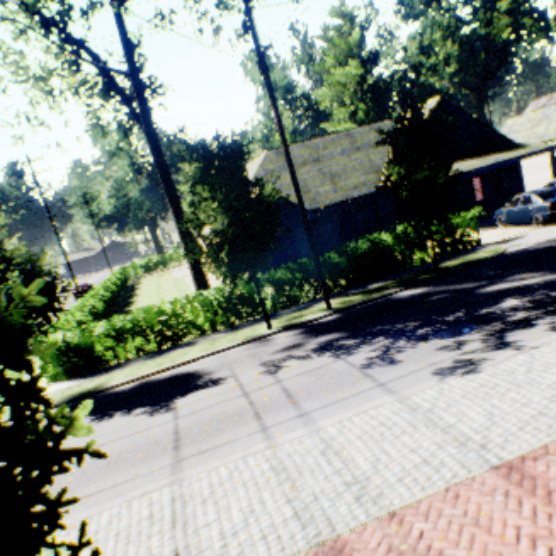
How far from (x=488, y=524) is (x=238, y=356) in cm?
1237

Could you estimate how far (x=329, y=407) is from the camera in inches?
441

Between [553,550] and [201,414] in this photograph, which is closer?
[553,550]

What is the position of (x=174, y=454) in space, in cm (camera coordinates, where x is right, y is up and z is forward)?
(-213, -368, 1112)

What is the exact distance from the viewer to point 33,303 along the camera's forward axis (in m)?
5.35

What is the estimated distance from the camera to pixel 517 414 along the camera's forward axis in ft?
28.0

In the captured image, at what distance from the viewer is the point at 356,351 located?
14.5 metres

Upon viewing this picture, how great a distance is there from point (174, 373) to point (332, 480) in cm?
1066

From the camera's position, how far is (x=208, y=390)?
14.9m

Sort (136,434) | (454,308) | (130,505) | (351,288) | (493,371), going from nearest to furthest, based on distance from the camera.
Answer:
(130,505), (493,371), (136,434), (454,308), (351,288)

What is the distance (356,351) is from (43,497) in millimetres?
10778

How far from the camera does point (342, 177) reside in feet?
114

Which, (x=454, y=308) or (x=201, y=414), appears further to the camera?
(x=454, y=308)

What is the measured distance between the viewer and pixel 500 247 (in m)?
22.7

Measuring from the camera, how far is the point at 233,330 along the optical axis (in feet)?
70.4

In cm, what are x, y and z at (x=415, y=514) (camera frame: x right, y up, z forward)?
(180, -309, 673)

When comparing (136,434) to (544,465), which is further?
(136,434)

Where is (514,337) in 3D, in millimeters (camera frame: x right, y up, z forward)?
(5425, -1382, 12047)

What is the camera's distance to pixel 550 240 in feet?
70.7

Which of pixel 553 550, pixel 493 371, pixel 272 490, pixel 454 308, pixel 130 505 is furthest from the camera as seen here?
pixel 454 308

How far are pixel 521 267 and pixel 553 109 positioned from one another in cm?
2885

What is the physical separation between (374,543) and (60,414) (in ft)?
13.0

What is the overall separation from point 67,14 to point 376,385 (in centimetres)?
2217
